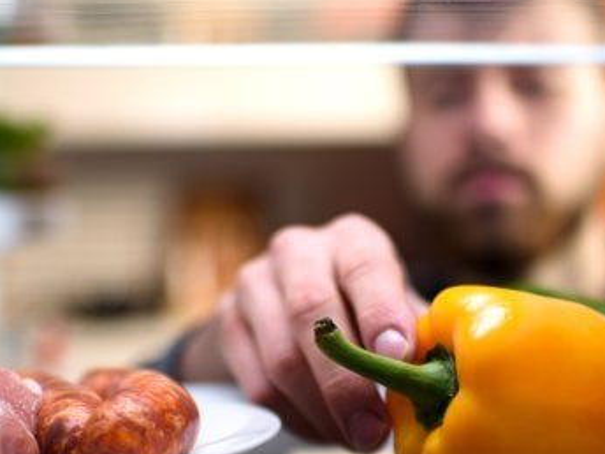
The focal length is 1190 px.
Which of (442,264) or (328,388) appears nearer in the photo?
(328,388)

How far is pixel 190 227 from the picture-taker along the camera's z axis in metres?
3.26

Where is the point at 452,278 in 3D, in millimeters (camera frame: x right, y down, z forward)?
(224, 78, 1780)

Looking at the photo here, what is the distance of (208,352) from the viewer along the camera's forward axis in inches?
44.4

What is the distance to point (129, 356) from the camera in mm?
2842

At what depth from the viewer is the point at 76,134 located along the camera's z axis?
2.93 metres

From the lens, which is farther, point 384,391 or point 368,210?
point 368,210

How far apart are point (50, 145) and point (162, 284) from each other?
53 cm

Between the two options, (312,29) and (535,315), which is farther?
(312,29)

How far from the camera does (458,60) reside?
0.83m

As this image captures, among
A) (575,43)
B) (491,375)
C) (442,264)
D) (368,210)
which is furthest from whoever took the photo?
(368,210)

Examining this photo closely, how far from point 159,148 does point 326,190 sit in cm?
49

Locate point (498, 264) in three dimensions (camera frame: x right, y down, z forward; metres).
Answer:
(0.32, 0.06, 1.96)

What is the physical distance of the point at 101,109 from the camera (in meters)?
2.89

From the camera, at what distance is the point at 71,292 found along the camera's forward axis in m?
3.36

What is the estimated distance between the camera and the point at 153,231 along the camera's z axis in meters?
3.39

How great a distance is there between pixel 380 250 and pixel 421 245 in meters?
2.01

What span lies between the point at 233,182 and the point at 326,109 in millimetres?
511

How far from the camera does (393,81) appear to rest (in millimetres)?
2910

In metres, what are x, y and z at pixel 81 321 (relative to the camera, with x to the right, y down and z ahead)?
(-0.59, 0.25, 3.17)

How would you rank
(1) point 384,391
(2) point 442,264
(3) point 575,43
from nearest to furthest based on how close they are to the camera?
(1) point 384,391
(3) point 575,43
(2) point 442,264

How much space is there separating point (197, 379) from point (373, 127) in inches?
72.1

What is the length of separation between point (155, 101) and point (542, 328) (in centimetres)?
228
